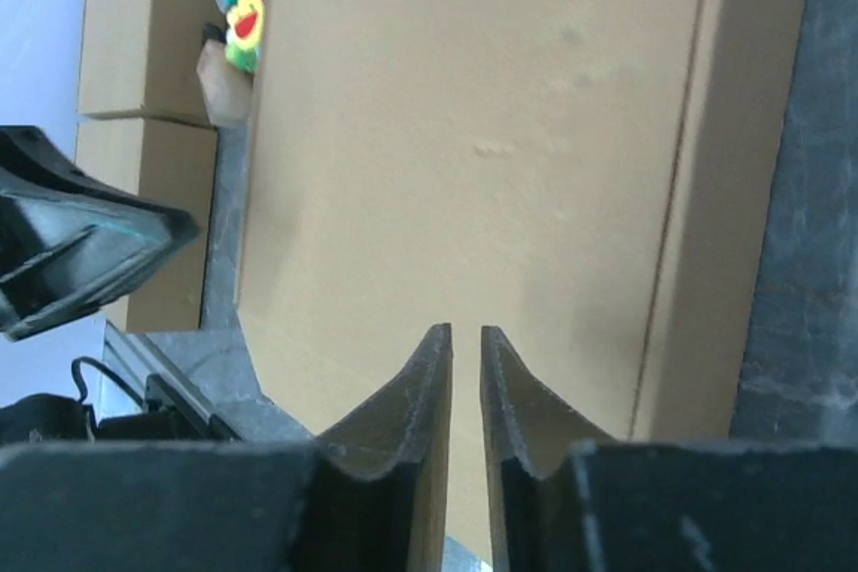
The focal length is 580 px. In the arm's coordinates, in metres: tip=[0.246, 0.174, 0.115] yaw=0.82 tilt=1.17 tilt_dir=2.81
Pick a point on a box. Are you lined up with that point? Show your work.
Box: at (517, 113)
Going straight down, the gripper lands at: (548, 337)
Gap right in the picture ≈ -0.007 m
Gap up in the picture ≈ 0.070 m
Picture right, in the arm's axes = (cos(yaw), sin(yaw)) = (cos(0.82), sin(0.82)) = (0.682, 0.731)
Picture up, in the arm's axes = (-sin(yaw), cos(yaw)) = (-0.731, 0.682)
Move = gap right × picture right + gap up × picture up = -0.007 × (0.682, 0.731) + 0.070 × (-0.731, 0.682) = (-0.056, 0.043) m
Target = tip + move = (0.246, 0.174) + (-0.056, 0.043) = (0.190, 0.217) m
Length of the move = √((-0.056)² + 0.043²) = 0.071 m
Lined up (within 0.02 m)? 0.071 ≥ 0.02, so no
